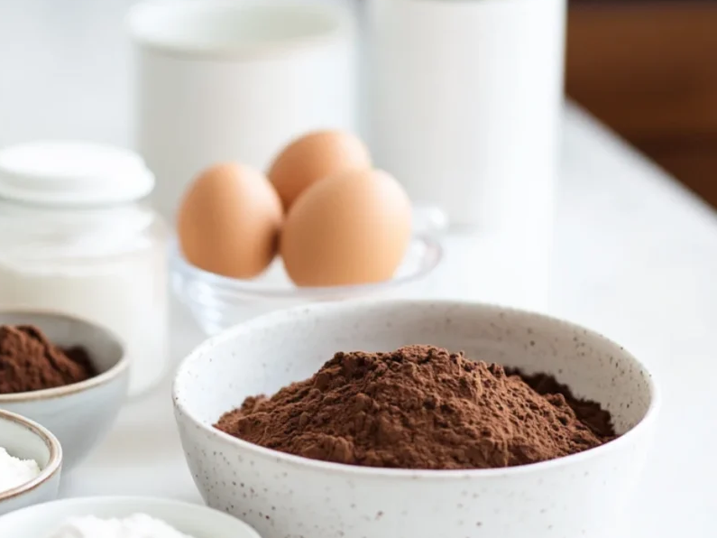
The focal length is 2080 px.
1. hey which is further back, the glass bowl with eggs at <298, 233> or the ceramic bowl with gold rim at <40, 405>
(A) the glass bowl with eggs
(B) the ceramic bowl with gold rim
A
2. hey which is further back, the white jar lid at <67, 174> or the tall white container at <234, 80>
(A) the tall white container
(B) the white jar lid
A
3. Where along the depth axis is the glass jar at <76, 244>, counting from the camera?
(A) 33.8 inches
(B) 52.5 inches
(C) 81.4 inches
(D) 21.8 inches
A
